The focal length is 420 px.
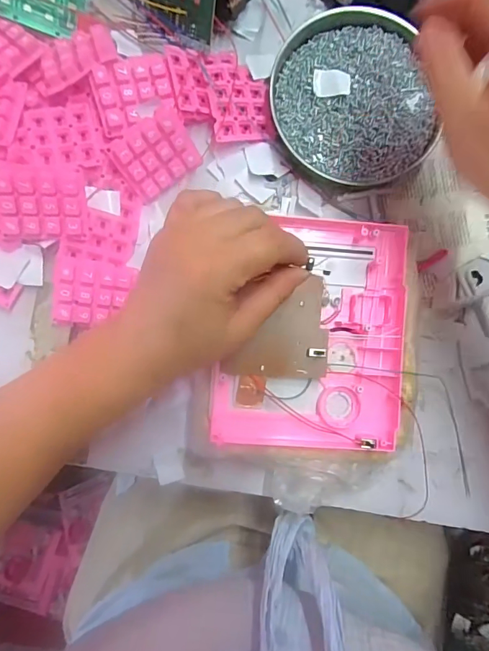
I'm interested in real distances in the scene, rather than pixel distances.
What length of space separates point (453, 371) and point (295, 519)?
174 mm

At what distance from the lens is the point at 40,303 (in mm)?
329

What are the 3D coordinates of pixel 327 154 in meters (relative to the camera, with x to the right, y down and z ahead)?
(0.068, -0.139, 0.348)

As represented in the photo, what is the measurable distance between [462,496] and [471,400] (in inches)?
3.04

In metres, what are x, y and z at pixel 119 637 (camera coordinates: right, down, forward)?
(-0.072, 0.180, 0.240)

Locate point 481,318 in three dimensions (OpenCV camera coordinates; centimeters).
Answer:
(19.6, -0.6, 34.6)

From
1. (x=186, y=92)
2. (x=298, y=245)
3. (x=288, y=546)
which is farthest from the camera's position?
(x=186, y=92)

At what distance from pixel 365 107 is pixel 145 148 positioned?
0.584 ft

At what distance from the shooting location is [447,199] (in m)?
0.350

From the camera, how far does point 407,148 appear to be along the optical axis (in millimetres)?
332

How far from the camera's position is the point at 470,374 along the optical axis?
340 millimetres

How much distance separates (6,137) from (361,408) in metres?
0.314

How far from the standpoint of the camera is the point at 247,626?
23.5cm

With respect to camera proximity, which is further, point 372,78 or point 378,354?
point 372,78

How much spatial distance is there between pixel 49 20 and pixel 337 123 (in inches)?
9.14

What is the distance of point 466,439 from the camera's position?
33.7 cm

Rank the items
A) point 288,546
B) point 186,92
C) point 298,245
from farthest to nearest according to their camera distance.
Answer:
point 186,92 > point 288,546 > point 298,245

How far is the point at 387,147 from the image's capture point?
33.8cm

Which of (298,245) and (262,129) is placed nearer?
(298,245)

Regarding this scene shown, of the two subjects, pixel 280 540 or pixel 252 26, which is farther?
pixel 252 26

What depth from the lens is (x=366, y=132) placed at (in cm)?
34.4

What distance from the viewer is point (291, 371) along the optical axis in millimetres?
302

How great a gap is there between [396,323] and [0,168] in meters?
0.292
